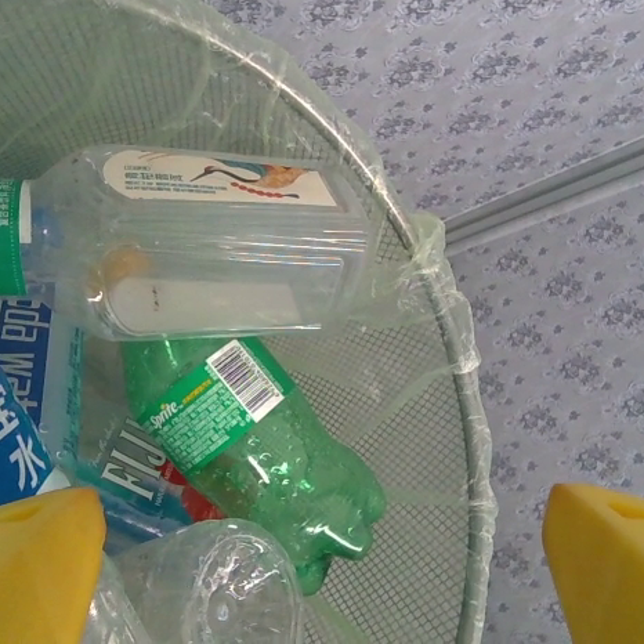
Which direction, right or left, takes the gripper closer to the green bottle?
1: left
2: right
1: left
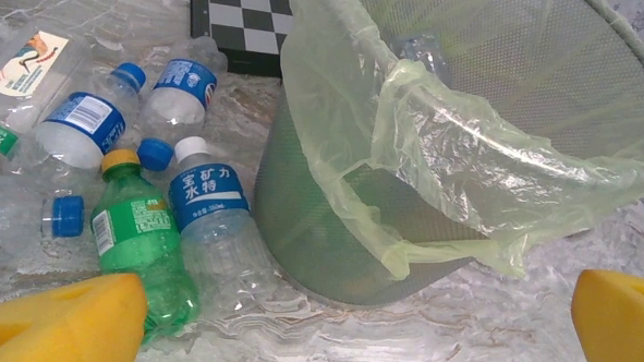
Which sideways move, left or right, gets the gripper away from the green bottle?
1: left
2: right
2: right
